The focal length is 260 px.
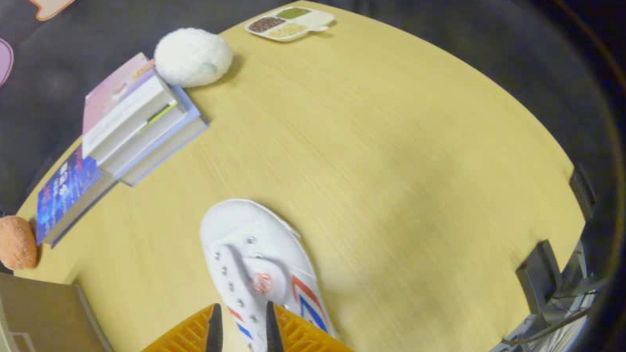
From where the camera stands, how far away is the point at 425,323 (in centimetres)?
19.4

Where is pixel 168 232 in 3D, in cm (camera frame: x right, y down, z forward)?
(-17.8, 7.9, 27.9)

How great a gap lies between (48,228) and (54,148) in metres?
0.394

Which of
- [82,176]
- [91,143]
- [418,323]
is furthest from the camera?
[82,176]

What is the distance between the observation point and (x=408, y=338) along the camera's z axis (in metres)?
0.189

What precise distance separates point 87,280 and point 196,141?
315mm

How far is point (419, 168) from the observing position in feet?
0.899

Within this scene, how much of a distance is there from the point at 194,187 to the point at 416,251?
0.272m

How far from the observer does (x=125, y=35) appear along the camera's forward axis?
0.426m

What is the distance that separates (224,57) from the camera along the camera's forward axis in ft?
1.205

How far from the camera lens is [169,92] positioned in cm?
30.6

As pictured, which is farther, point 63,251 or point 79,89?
point 79,89

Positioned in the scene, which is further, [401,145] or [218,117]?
[218,117]

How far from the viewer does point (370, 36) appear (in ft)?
1.323

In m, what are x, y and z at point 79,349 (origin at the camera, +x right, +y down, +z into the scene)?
(-0.277, 0.244, 0.146)

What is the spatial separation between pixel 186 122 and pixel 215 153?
2.77 inches

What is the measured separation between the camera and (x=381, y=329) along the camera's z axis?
19.8 cm

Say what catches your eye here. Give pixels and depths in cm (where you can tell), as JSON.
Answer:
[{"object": "wooden table", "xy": [417, 177], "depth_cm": 26.9}, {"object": "storage box", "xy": [42, 331]}, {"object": "white shoe", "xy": [262, 269], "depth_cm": 20.9}]
